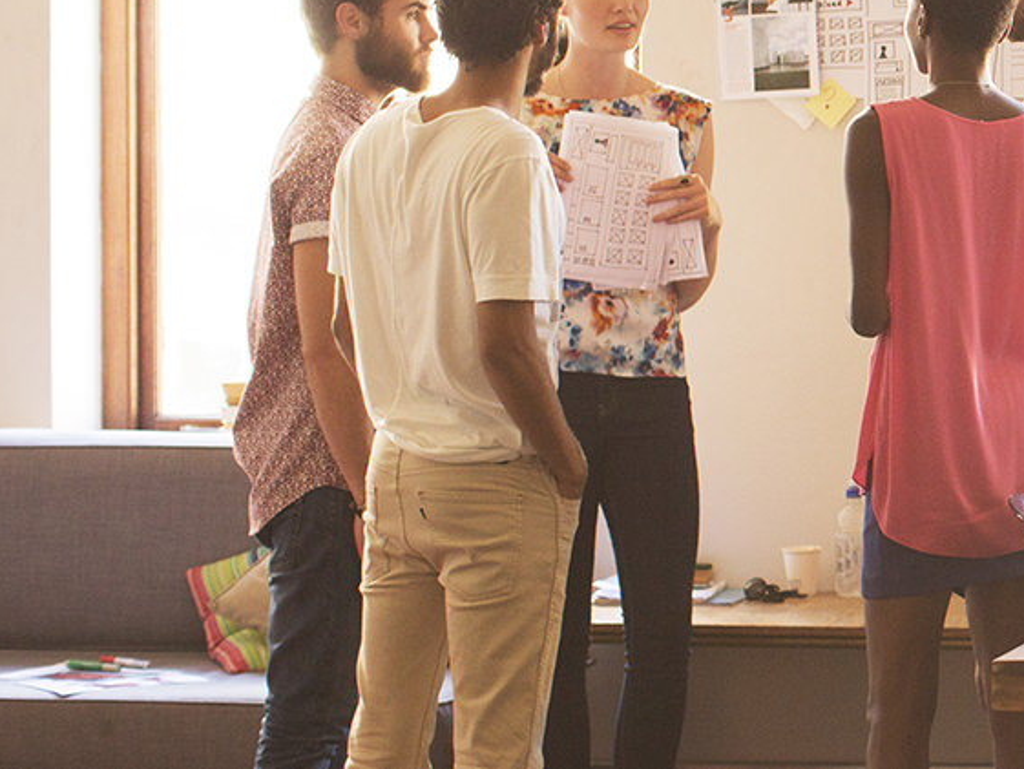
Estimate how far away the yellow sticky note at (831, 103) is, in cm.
682.5
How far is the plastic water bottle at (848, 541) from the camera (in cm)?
670.0
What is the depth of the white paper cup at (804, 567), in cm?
671.5
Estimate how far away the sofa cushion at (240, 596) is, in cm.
617.2
